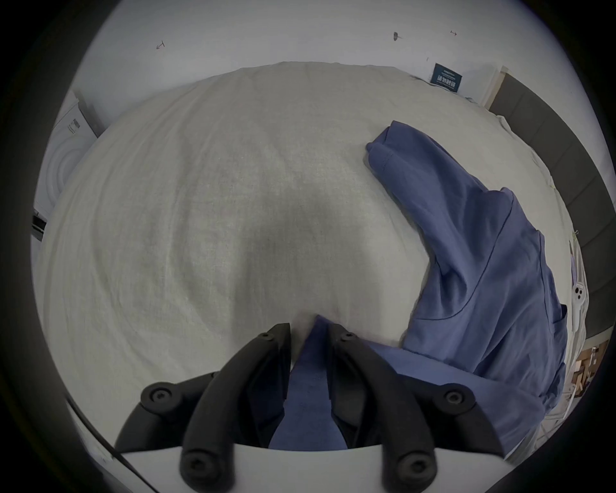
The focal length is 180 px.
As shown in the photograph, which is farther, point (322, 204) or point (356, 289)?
point (322, 204)

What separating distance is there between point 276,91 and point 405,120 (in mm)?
225

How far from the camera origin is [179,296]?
107mm

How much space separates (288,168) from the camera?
0.496ft

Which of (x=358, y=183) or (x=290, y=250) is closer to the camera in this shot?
(x=290, y=250)

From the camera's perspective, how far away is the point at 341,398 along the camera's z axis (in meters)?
0.064

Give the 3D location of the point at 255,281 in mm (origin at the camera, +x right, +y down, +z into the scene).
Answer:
(-34, 22, 113)

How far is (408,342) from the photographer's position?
0.314ft

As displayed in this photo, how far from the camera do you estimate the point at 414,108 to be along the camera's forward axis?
0.235m

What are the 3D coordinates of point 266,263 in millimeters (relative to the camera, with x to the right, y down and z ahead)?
(-28, 11, 118)

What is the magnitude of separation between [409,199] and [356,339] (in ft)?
0.386

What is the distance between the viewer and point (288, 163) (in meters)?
0.154

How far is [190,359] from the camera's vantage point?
0.091 meters

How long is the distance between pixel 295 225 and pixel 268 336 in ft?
0.250

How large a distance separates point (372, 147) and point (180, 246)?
0.625ft

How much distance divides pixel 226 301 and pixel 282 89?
0.350 meters

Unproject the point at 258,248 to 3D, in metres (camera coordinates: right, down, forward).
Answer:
(-0.034, 0.001, 0.122)

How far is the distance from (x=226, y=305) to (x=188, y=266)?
0.144ft

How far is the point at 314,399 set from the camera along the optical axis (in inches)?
3.41

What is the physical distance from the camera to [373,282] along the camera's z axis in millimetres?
115

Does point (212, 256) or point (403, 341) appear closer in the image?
point (403, 341)
